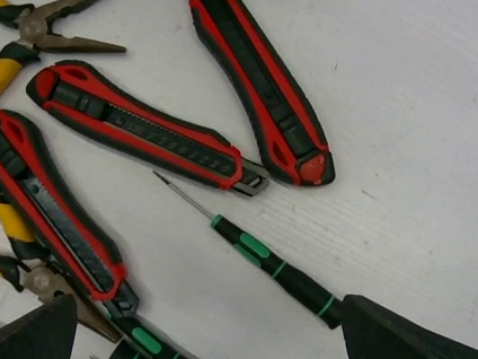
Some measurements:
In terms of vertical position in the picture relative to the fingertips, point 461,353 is further down.
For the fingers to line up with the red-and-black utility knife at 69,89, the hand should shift 0.082 m to the left.
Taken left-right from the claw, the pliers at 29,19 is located 0.110 m to the left.
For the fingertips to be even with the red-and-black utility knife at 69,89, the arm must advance 0.162 m.
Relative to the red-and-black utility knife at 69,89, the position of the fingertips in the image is lower.
